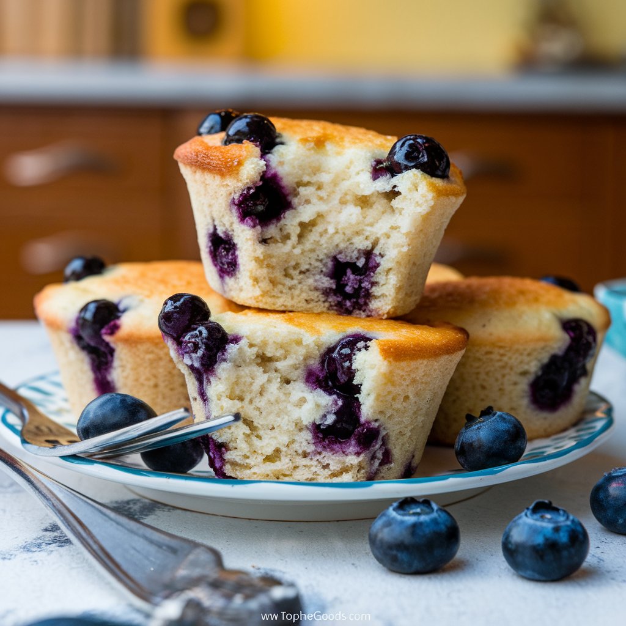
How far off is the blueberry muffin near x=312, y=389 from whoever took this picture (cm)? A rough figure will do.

Looks like 30 centimeters.

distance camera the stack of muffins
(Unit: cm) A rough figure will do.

Maybe 34 centimeters.

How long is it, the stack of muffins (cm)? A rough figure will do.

Best guess, 13 centimeters.

